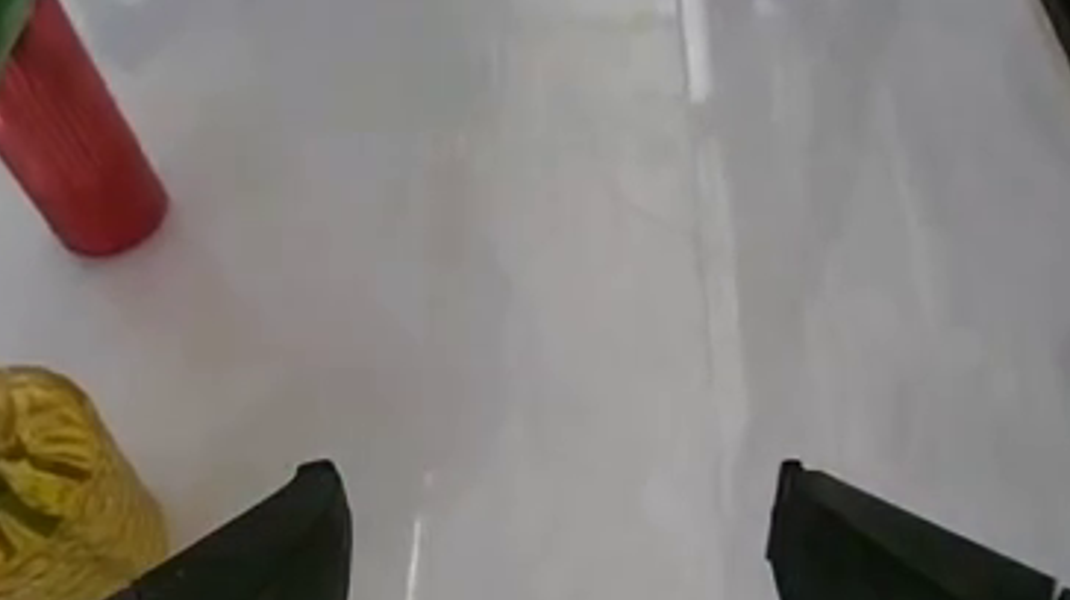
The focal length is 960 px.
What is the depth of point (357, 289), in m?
0.396
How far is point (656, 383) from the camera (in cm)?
35.5
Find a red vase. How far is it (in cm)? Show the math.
Position in the image: (54, 127)
Opposite edges: (4, 159), (112, 98)
Apparent size = sqrt((112 - 4)^2 + (159 - 98)^2) = 124 px
Actual size: about 5.2 cm
Depth = focal length * actual size / apparent size = 960 * 5.2 / 124 = 40.3 cm
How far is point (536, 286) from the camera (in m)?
0.387
